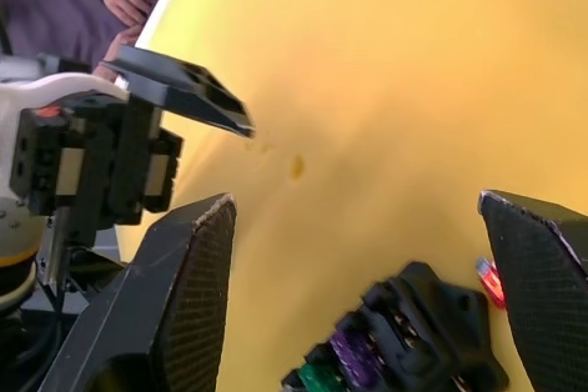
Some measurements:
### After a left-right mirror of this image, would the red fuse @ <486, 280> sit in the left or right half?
left

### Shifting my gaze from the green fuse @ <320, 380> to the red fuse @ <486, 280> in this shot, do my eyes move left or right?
right

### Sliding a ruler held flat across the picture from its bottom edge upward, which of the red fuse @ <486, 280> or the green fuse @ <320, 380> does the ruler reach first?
the green fuse

